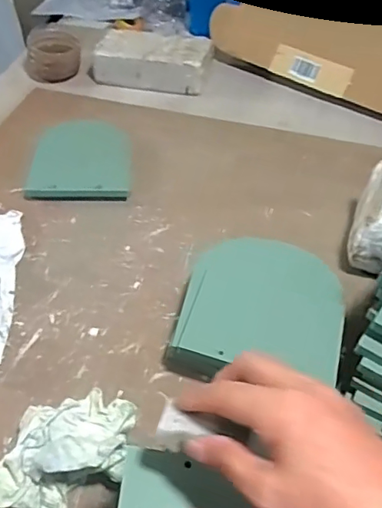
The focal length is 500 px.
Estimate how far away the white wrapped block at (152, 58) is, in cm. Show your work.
Endpoints: (92, 52), (209, 64)
Real size ≈ 21.8 cm
Size in the image = √((209 - 92)² + (64 - 52)²) = 118 px
Depth = focal length × real size / size in the image = 500 × 21.8 / 118 = 92.4 cm
